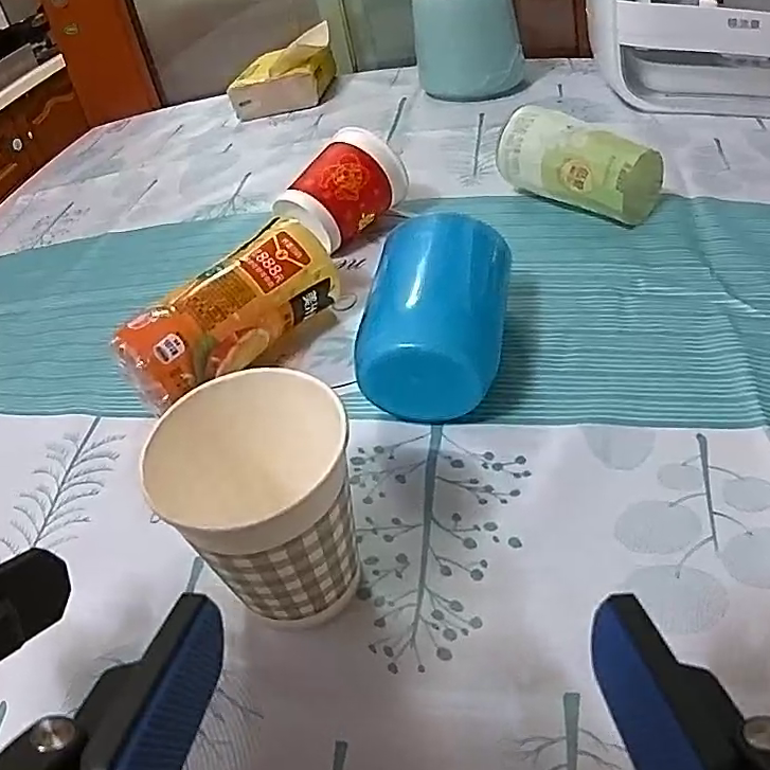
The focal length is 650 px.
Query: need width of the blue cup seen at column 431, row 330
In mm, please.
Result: Approximately 66 mm.
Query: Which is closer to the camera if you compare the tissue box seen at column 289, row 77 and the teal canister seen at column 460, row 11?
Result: The teal canister.
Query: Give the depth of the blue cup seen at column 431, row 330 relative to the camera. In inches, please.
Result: Approximately 11.1 in.
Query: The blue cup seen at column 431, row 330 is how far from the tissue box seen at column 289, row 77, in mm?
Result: Approximately 517 mm.
